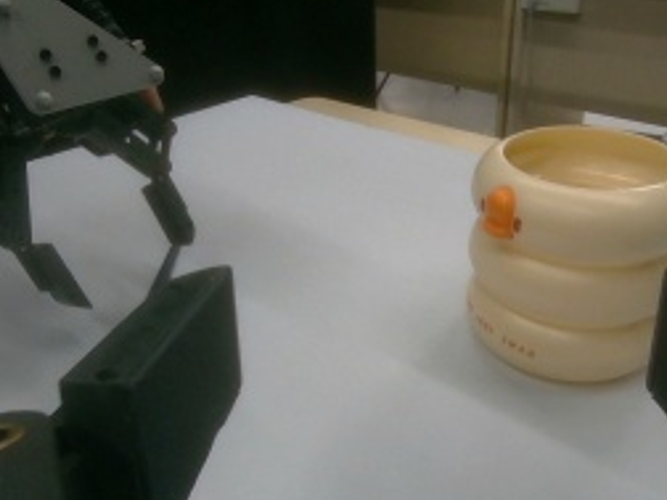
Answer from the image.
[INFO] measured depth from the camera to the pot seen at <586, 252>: 226mm
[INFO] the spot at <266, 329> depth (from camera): 323mm
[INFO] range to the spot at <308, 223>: 426mm
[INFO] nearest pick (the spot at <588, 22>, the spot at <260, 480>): the spot at <260, 480>
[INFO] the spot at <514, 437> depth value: 243mm
